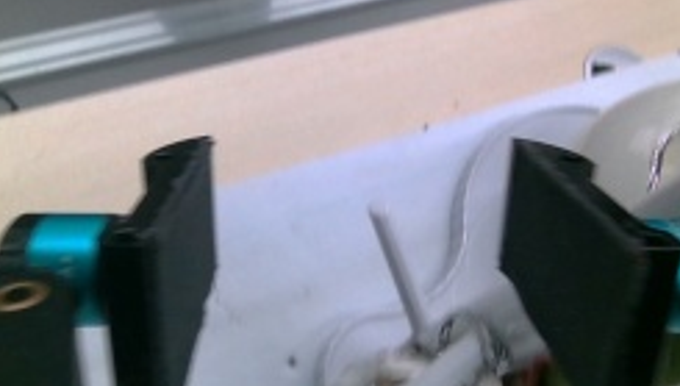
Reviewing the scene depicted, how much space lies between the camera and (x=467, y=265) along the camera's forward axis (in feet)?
0.991

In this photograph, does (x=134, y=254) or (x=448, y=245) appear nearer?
(x=134, y=254)

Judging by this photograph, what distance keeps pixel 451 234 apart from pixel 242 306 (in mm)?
113

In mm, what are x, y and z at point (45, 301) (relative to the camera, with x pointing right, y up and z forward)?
(-32, -12, 64)

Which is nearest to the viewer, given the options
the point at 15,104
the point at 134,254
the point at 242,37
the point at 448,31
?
the point at 134,254

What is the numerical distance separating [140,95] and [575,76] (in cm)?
28.5

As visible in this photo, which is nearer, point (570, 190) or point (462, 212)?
point (570, 190)

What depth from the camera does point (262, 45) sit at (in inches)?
45.00

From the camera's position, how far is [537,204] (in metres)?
0.099

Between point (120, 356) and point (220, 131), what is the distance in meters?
0.269

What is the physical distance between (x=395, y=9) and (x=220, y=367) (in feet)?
3.584

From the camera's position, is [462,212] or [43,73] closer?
[462,212]

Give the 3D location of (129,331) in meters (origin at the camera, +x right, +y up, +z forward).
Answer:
(-0.027, -0.018, 0.077)

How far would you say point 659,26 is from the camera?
450 mm

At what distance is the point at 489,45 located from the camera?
40.7 centimetres

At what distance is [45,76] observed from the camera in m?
1.028

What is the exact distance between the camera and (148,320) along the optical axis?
76 millimetres

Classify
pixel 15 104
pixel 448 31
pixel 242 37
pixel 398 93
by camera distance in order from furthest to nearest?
pixel 242 37 → pixel 15 104 → pixel 448 31 → pixel 398 93

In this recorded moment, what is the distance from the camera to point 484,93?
1.280 ft

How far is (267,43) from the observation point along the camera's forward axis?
1150mm

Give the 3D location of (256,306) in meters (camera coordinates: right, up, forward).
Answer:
(-0.040, -0.053, 0.286)

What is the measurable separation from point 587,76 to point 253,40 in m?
0.836

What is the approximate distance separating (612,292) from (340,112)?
29.2cm
